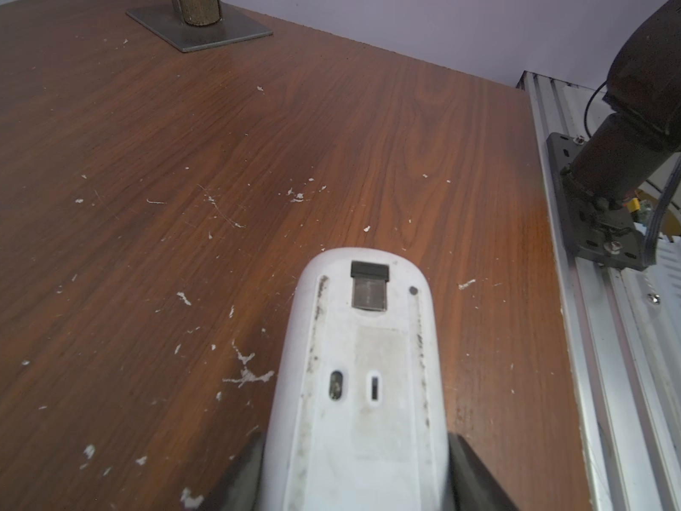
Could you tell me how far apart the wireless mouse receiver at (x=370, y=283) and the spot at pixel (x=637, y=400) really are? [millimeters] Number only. 214
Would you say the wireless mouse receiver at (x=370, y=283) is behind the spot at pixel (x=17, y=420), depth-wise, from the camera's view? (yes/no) No.
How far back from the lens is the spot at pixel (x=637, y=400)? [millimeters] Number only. 176
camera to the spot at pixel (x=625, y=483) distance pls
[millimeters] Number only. 146
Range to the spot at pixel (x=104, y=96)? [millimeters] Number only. 319
